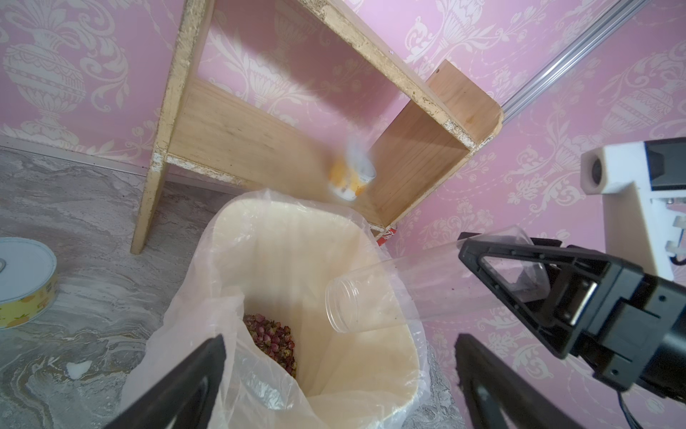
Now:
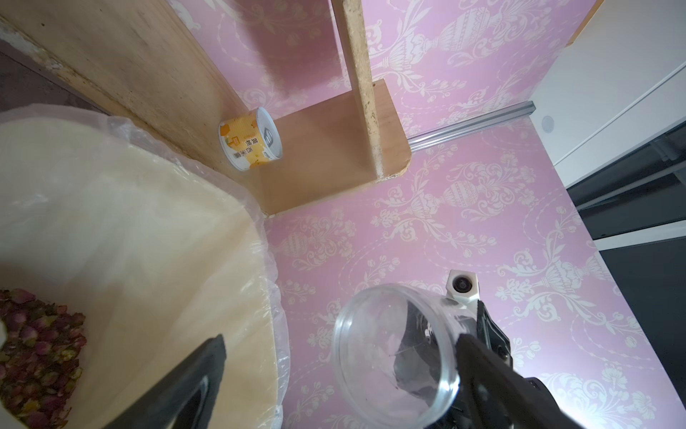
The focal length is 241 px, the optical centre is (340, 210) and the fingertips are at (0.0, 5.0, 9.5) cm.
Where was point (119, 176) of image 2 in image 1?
[273, 223]
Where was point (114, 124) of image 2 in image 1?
[262, 193]
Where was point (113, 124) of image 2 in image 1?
[262, 193]
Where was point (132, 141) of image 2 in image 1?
[272, 199]
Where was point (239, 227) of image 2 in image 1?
[353, 237]
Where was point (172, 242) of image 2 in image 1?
[317, 262]
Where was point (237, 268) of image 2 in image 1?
[360, 266]
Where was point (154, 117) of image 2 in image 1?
[287, 187]
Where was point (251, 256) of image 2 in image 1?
[366, 254]
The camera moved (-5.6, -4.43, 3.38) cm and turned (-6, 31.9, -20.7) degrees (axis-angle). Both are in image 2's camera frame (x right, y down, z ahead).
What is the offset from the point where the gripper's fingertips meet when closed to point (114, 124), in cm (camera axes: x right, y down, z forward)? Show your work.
Match in image 1: (262, 193)
Lens distortion: small
With the camera's turn undone = (262, 193) rotated by (6, -31.9, 20.7) degrees = (80, 81)
Shift in y = 81 - 124 = -43 px
Pixels from centre = 81 - 210 = -129 px
Depth = (focal length * move down - pixels from centre * move ahead) / shift = (241 * (-4.43) - (-129) * 3.38) / (-43) = (-1067.63 - (-436.02)) / (-43) = -631.61 / (-43) = 14.7 cm
Right of the camera: about -13.8 cm
Down from the camera: about -4.9 cm
Offset = (right, down, depth) - fingertips = (-13.8, -4.9, 14.7) - (0.0, 5.0, 9.5) = (-13.8, -9.9, 5.2) cm
Would closing now pinch that exact spot? no
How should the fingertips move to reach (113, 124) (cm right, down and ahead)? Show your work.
Match in image 1: (262, 193)
Lens distortion: small, but non-square pixels can throw off triangulation
Depth by eye: about 13.8 cm
Right of the camera: about -13.0 cm
Down from the camera: about -4.6 cm
Offset = (right, down, depth) - fingertips = (-13.0, -4.6, 13.8) - (0.0, 5.0, 9.5) = (-13.0, -9.6, 4.3) cm
Would closing now pinch that exact spot? no
